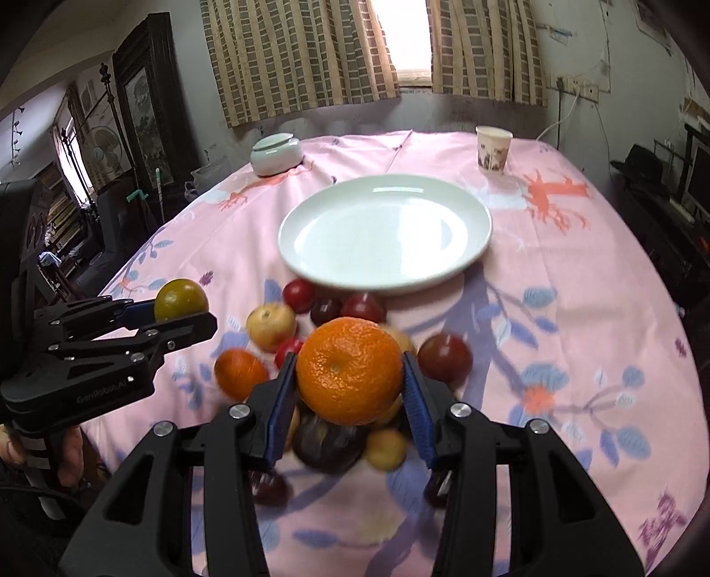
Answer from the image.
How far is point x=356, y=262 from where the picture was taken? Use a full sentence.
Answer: Seen from the camera, point x=356, y=262 lies at a depth of 298mm.
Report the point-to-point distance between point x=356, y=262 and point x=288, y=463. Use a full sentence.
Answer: A string stretched from point x=356, y=262 to point x=288, y=463 would measure 211mm.
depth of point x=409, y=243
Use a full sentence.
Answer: Point x=409, y=243 has a depth from the camera of 309mm.
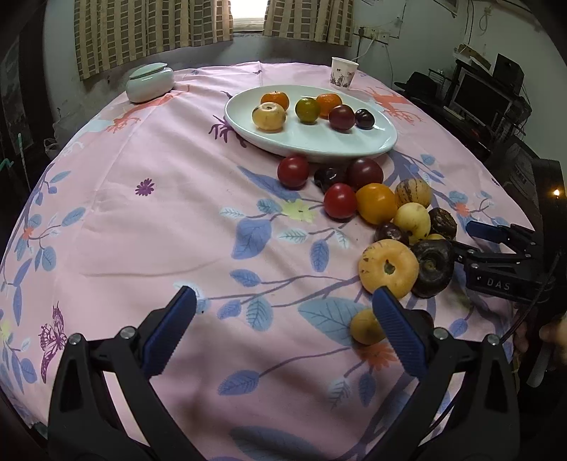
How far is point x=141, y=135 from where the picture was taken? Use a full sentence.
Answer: Seen from the camera, point x=141, y=135 lies at a depth of 280mm.
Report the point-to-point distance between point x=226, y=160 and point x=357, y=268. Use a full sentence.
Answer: A string stretched from point x=226, y=160 to point x=357, y=268 would measure 178mm.
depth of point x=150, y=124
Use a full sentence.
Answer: Point x=150, y=124 has a depth from the camera of 307mm.
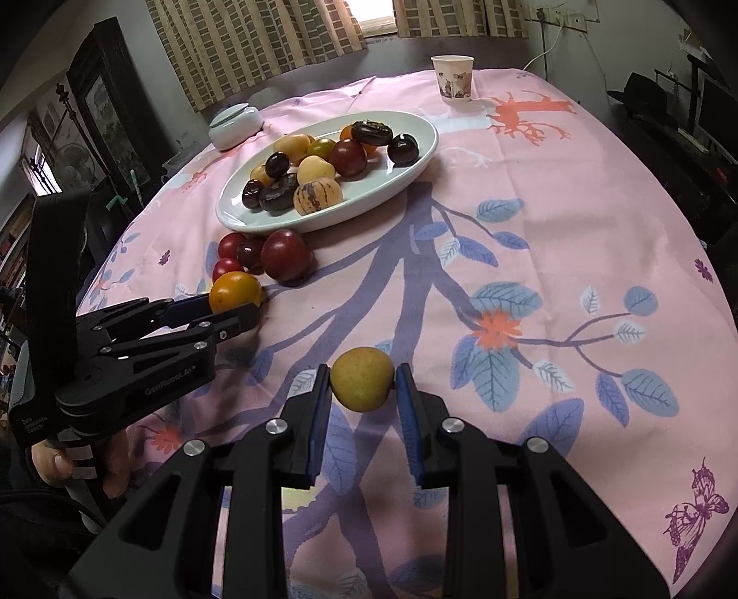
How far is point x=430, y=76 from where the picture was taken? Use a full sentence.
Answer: Seen from the camera, point x=430, y=76 lies at a depth of 498mm.
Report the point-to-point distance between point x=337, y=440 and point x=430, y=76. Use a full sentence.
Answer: A string stretched from point x=337, y=440 to point x=430, y=76 would measure 721mm.
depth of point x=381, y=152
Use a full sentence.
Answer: Point x=381, y=152 has a depth from the camera of 295mm.
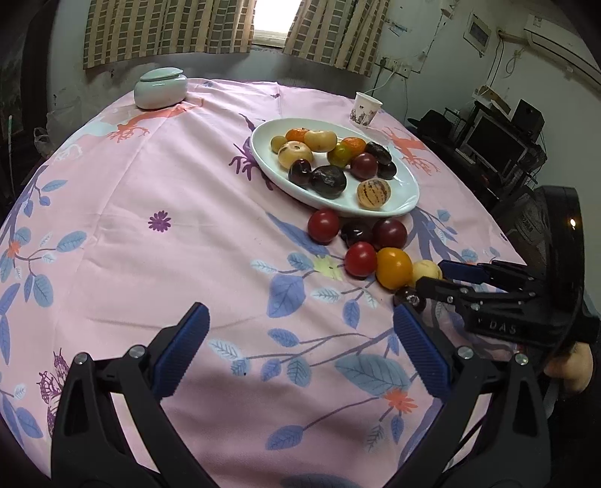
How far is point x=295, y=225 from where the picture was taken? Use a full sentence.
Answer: Seen from the camera, point x=295, y=225 lies at a depth of 240mm.
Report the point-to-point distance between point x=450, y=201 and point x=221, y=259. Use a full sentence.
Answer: A string stretched from point x=450, y=201 to point x=221, y=259 would measure 409mm.
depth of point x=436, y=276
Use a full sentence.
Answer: Point x=436, y=276 has a depth from the camera of 194mm.
